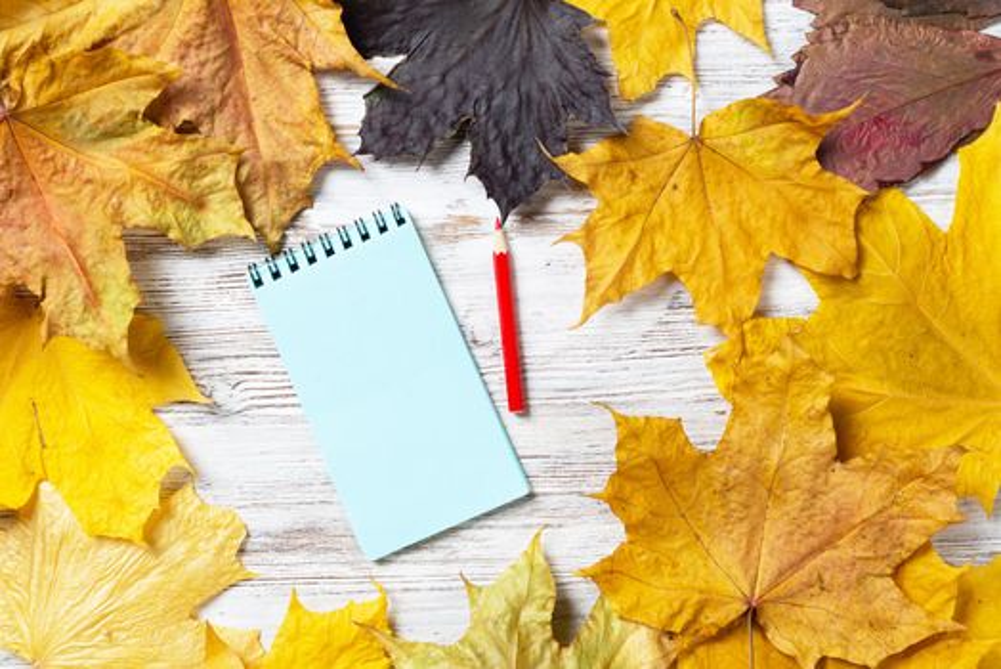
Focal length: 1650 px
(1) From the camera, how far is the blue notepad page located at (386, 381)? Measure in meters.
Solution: Maybe 0.746m.
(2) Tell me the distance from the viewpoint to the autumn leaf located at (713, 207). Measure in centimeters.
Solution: It's roughly 72.4cm from the lens.
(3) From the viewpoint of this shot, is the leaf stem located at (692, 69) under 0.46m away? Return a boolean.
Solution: False
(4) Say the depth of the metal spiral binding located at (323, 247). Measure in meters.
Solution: 0.748m, roughly.
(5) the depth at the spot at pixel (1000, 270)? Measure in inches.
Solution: The camera is 28.0in from the spot at pixel (1000, 270).
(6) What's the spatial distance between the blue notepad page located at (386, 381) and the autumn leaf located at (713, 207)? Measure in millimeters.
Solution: That's roughly 166mm.
